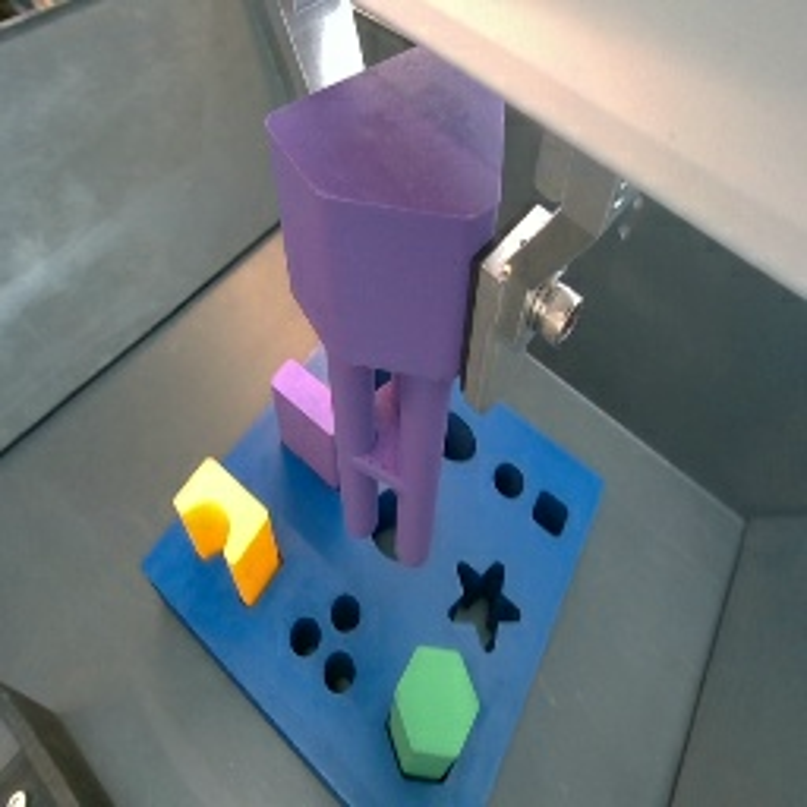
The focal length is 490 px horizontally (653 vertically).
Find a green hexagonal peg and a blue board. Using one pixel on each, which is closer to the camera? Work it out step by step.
Green hexagonal peg: at (436, 704), depth ≈ 23.5 cm
Blue board: at (348, 714), depth ≈ 27.8 cm
Comparison: 23.5 < 27.8
Answer: green hexagonal peg
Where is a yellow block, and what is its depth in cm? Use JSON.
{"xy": [215, 512], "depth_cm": 28.5}
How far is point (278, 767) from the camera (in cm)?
30.7
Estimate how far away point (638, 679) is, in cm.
34.4
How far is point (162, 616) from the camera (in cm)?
34.4
